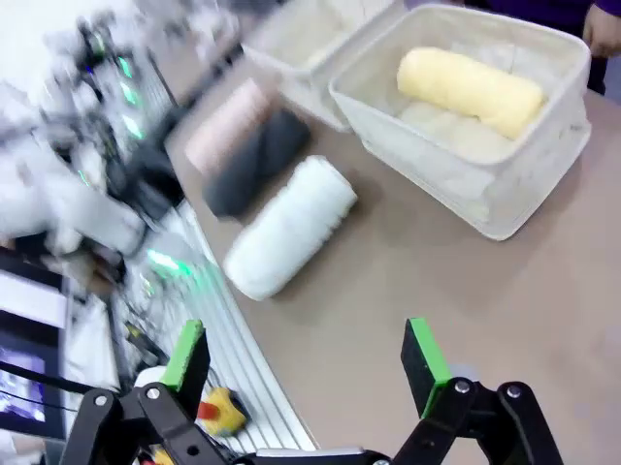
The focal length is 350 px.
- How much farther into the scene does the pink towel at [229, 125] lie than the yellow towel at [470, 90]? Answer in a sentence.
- The gap is 30.3 centimetres.
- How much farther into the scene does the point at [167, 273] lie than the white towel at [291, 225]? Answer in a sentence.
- The gap is 44.0 centimetres.
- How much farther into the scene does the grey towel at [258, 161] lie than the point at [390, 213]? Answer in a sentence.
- The gap is 11.0 centimetres.
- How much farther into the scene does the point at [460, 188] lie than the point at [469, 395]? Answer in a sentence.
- The gap is 23.9 centimetres.
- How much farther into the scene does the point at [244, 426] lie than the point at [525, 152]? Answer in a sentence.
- The gap is 34.7 centimetres.
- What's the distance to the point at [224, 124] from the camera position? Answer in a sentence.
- Its depth is about 68.5 centimetres.
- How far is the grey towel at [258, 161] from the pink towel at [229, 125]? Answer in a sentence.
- I get 17.8 centimetres.
